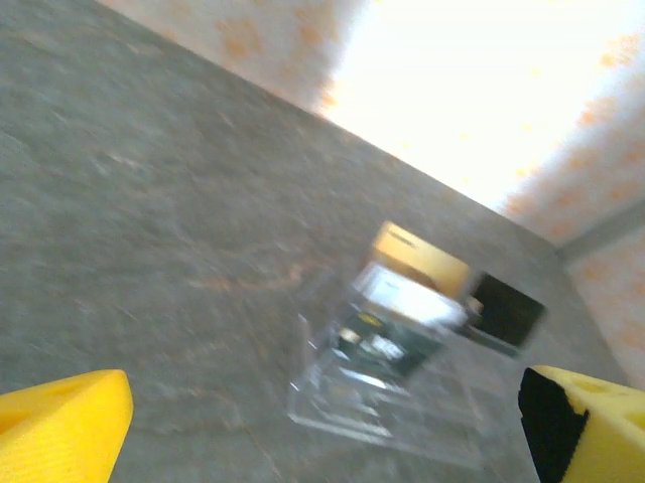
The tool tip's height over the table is 17.7 cm.
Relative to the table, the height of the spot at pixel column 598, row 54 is 26.7 cm.
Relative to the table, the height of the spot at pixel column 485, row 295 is 10.4 cm.
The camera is 25.4 cm above the table.
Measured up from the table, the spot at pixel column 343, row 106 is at 2.6 cm.
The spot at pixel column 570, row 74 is 23.2 cm above the table.
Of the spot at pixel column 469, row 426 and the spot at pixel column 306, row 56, the spot at pixel column 306, row 56 is higher.
